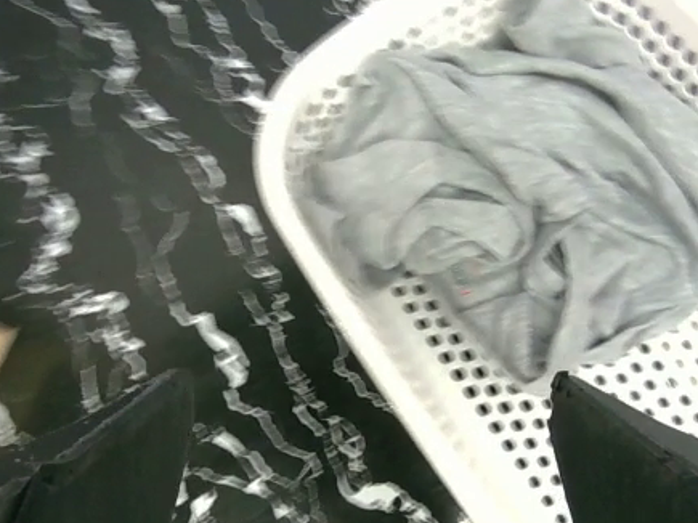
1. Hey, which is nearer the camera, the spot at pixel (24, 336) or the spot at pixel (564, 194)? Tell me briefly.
Should be the spot at pixel (564, 194).
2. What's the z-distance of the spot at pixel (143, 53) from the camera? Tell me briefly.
It's roughly 44.7 centimeters from the lens.
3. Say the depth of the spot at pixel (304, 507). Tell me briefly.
Roughly 35.3 centimeters.
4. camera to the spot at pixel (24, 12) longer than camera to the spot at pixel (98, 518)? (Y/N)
Y.
